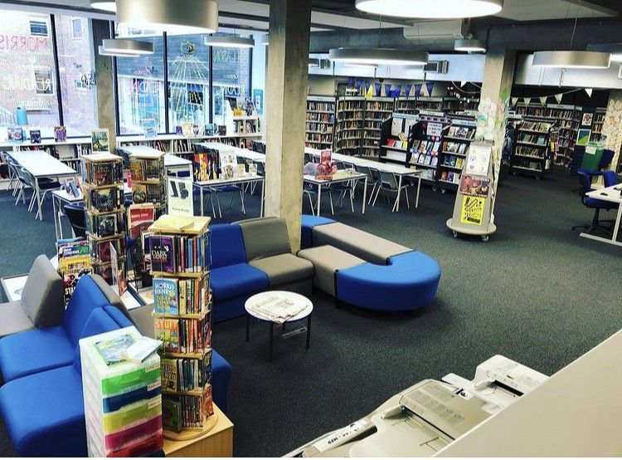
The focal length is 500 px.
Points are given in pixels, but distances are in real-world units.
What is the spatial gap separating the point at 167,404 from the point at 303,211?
7.68 metres

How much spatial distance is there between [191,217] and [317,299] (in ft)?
10.7

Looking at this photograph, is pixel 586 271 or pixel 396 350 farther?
pixel 586 271

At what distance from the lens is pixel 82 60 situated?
1238cm

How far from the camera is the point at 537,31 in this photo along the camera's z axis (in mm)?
9555

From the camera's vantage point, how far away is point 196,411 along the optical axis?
3385 millimetres

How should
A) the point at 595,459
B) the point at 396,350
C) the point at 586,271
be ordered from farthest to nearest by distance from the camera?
the point at 586,271, the point at 396,350, the point at 595,459

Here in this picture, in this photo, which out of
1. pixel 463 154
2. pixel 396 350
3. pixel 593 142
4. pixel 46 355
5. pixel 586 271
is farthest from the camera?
pixel 593 142

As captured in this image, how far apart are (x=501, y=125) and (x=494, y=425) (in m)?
10.3

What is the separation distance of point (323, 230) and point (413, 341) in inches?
95.4

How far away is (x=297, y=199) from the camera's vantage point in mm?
7352

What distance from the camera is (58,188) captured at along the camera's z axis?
9727 mm

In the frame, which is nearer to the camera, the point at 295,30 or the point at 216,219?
the point at 295,30

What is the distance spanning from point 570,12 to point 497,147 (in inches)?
103

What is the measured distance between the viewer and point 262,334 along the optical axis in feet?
18.5

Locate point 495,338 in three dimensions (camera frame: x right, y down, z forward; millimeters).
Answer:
(2140, 1255, 5789)

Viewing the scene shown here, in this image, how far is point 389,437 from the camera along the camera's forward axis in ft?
6.90

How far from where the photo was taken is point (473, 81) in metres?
13.8

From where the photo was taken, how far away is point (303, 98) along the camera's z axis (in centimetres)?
686

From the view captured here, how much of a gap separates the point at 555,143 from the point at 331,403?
16.8 meters

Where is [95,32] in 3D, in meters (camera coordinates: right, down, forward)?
(-5.22, -4.78, 12.11)

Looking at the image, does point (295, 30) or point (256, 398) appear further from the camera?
point (295, 30)

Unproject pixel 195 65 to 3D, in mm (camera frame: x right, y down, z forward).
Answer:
(-3430, -4881, 14797)
